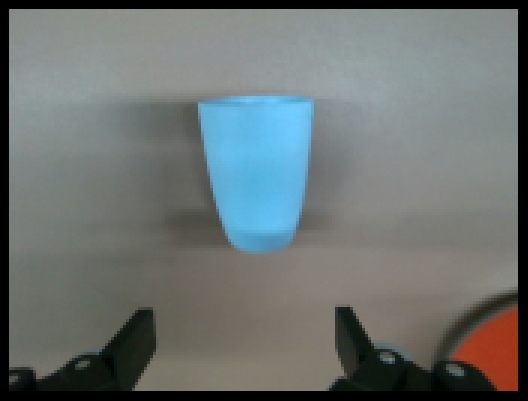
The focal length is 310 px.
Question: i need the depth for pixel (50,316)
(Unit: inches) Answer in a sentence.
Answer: The distance from the camera to pixel (50,316) comes out to 12.5 in.

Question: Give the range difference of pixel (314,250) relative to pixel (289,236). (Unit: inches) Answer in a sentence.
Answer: The difference in camera distance, pixel (314,250) minus pixel (289,236), is 1.7 in.

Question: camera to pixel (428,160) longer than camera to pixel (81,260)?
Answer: Nope.

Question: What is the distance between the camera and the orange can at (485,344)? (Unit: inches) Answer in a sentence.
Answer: The distance from the camera to the orange can at (485,344) comes out to 10.2 in.

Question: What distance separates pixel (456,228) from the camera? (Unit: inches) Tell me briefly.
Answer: Looking through the camera, pixel (456,228) is about 10.5 in away.

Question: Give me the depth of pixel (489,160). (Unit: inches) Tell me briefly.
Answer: The range from the camera to pixel (489,160) is 9.8 in.

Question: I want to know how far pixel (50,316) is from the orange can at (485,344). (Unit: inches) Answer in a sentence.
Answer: A string stretched from pixel (50,316) to the orange can at (485,344) would measure 16.4 in.

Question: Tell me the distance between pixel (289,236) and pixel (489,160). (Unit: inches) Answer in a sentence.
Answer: The direct distance between pixel (289,236) and pixel (489,160) works out to 6.9 in.

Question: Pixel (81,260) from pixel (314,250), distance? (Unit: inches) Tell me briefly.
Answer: The distance of pixel (81,260) from pixel (314,250) is about 8.8 in.

